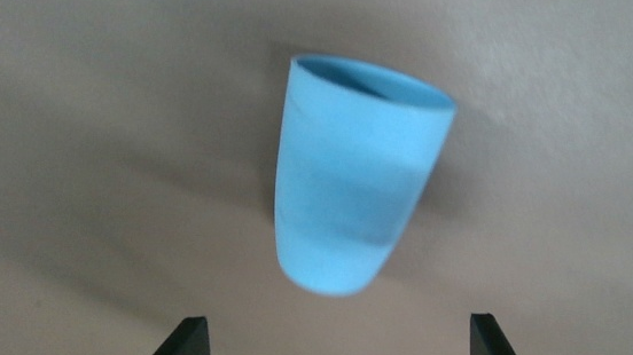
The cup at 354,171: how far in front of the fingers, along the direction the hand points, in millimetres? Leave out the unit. 23
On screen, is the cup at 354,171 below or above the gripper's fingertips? above
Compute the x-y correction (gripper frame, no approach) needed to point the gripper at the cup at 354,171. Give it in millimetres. right 5; up 53
